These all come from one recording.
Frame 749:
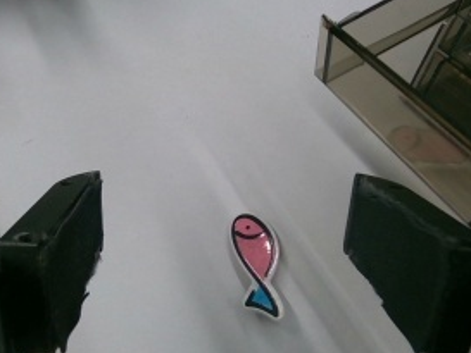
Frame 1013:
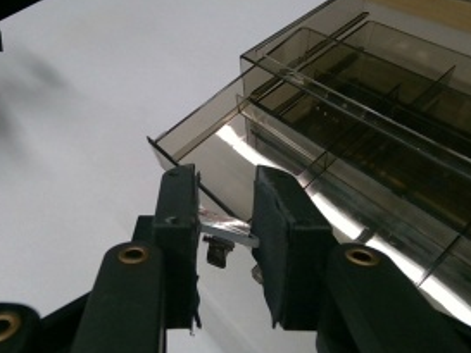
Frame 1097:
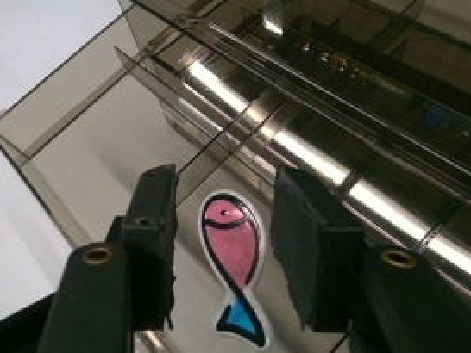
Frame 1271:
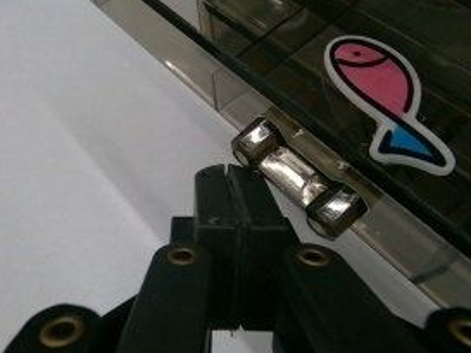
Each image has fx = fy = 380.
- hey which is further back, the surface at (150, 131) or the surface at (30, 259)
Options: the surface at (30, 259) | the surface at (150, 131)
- the surface at (150, 131)
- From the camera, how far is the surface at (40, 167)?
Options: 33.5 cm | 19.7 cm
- 19.7 cm
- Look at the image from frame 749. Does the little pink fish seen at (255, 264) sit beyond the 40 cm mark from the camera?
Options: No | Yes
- No
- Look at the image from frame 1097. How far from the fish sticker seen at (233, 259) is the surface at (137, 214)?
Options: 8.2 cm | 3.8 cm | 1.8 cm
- 3.8 cm
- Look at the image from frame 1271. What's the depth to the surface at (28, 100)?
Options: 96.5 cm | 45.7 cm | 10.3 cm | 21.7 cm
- 21.7 cm
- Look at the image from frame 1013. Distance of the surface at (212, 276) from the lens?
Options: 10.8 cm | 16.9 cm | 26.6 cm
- 26.6 cm
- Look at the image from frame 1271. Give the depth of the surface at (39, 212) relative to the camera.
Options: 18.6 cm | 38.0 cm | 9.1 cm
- 18.6 cm
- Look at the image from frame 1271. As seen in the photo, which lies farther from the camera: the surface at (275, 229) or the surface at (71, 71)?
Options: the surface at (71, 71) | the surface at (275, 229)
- the surface at (71, 71)
